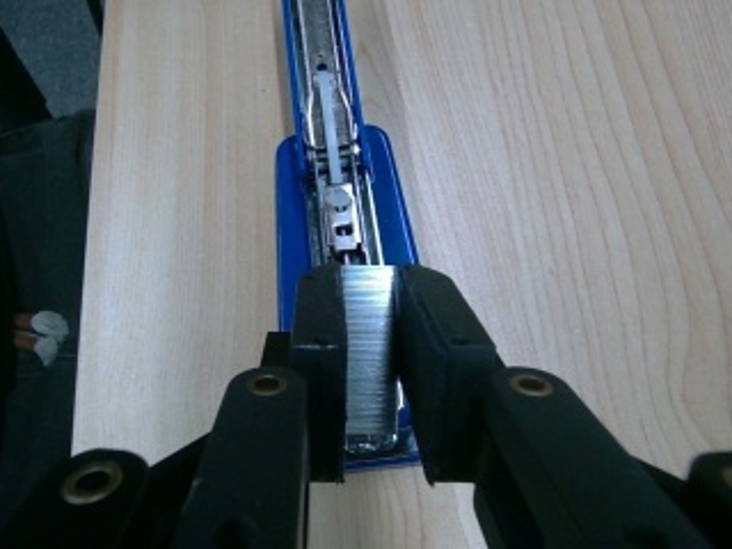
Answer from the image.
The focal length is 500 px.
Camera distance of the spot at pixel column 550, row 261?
Its depth is about 201 millimetres.

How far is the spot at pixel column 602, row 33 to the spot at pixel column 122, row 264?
Around 238 millimetres.

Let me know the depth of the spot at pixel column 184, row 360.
Roughly 190 millimetres.

